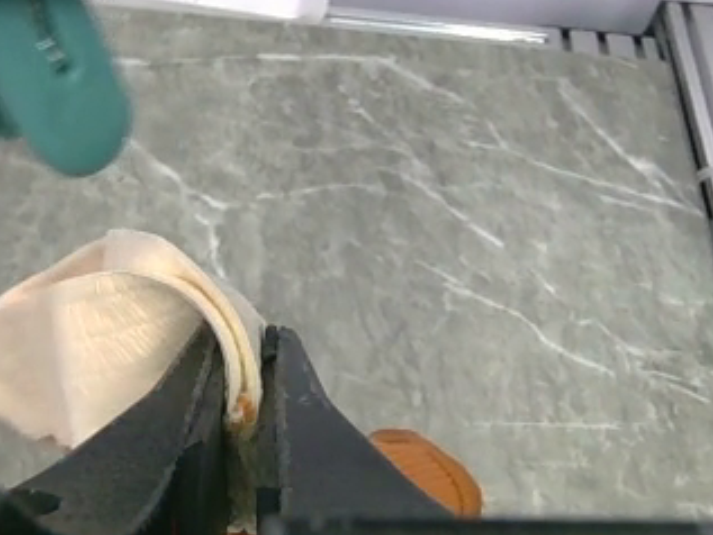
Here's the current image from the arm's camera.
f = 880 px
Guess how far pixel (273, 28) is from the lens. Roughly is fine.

Relative to the camera, pixel (273, 28) sits at a depth of 66 centimeters.

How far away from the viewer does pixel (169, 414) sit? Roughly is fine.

The camera depth at pixel (169, 414) is 10 centimeters.

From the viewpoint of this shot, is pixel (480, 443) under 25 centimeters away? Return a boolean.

False

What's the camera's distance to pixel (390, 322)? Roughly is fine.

The camera depth at pixel (390, 322) is 53 centimeters.

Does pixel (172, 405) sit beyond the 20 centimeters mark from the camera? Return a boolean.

False

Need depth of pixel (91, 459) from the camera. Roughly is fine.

Relative to the camera, pixel (91, 459) sits at a depth of 9 centimeters.

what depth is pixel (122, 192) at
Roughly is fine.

The depth of pixel (122, 192) is 56 centimeters.

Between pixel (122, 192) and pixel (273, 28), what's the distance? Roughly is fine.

A straight line from pixel (122, 192) to pixel (273, 28) would be 19 centimeters long.

